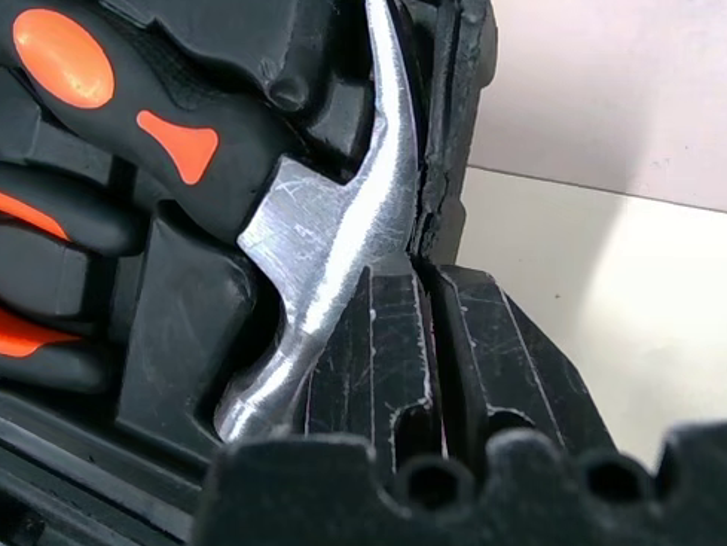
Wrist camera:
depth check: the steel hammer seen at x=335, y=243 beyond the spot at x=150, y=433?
No.

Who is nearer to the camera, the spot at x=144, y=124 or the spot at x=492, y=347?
The spot at x=492, y=347.

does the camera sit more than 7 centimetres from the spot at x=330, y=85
Yes.

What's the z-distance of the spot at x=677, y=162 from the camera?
It's about 17.0 centimetres away.

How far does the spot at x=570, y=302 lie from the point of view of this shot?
The spot at x=570, y=302 sits about 15.3 centimetres away.

